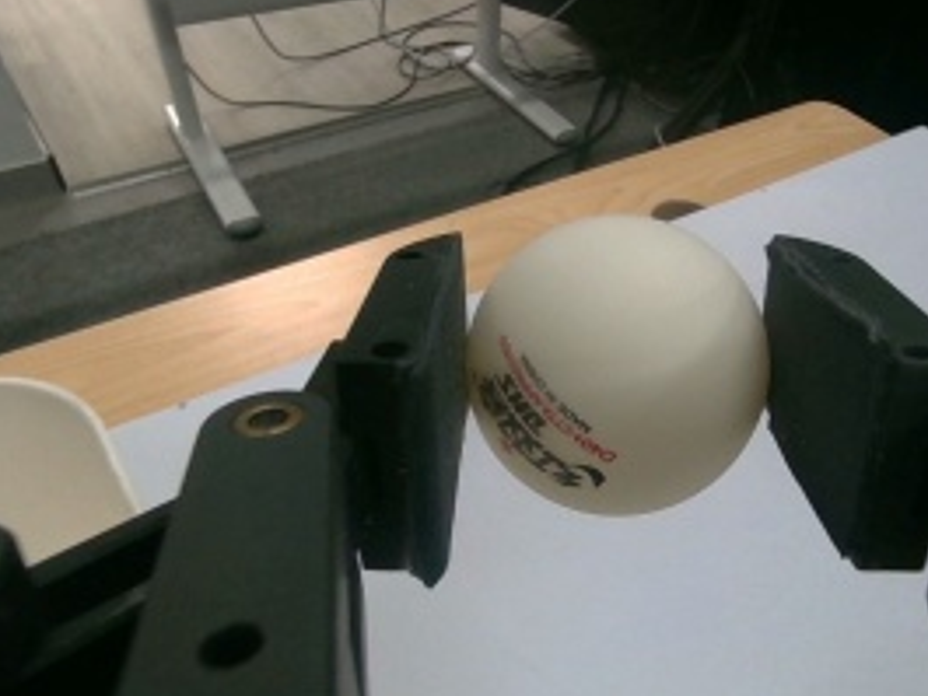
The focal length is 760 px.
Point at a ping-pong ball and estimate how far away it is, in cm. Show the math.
Pixel: (579, 428)
Opposite edges: (471, 365), (765, 365)
Apparent size = 765 − 471 = 294 px
Physical size ≈ 4.1 cm
Distance from the camera = focal length × physical size ÷ apparent size = 760 × 4.1 ÷ 294 = 10.6 cm
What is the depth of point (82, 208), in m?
1.58
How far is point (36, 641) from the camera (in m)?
0.07
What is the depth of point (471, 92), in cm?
210.9
